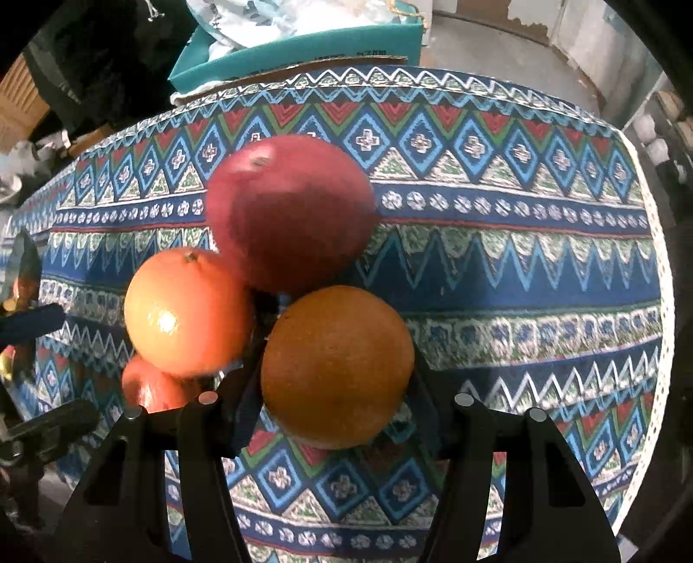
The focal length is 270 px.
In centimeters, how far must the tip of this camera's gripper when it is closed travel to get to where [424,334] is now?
4.6

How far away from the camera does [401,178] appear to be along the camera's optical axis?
14.8 centimetres

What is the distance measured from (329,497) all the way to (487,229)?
17.9 cm

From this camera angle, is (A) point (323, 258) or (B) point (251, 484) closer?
(A) point (323, 258)

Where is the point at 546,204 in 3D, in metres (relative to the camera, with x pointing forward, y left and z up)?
(0.129, -0.138, 0.049)

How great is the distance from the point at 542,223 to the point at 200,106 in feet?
0.849

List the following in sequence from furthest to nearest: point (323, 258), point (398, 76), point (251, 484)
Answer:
1. point (398, 76)
2. point (251, 484)
3. point (323, 258)

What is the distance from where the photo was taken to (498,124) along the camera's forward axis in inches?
5.32

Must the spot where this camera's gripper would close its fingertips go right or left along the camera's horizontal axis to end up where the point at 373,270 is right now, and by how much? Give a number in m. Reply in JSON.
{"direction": "right", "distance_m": 0.020}

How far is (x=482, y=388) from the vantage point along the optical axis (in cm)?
11.9

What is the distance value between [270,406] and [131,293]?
8.1 centimetres

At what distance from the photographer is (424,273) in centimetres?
13.9

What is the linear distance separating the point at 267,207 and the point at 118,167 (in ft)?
0.726

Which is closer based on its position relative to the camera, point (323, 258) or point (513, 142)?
point (323, 258)

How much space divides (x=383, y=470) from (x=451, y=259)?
0.402 ft

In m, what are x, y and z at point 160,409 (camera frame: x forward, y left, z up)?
(0.102, 0.089, -0.065)

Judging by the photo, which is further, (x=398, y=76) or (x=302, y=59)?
(x=302, y=59)

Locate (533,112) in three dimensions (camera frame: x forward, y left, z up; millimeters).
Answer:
(127, -147, 124)

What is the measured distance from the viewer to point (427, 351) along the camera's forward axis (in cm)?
13.0

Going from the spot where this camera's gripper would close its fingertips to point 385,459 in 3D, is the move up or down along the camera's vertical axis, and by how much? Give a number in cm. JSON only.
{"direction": "down", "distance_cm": 6.0}

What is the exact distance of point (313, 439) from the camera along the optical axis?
8.2cm

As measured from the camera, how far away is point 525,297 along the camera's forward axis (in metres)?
0.125

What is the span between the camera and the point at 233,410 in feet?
0.227

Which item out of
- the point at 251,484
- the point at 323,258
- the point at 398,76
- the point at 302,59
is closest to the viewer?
the point at 323,258

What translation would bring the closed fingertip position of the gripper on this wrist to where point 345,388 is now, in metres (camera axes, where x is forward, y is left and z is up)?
(-0.052, -0.002, 0.003)

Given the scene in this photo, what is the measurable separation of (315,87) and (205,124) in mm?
86

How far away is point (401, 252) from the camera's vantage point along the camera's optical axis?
0.143 m
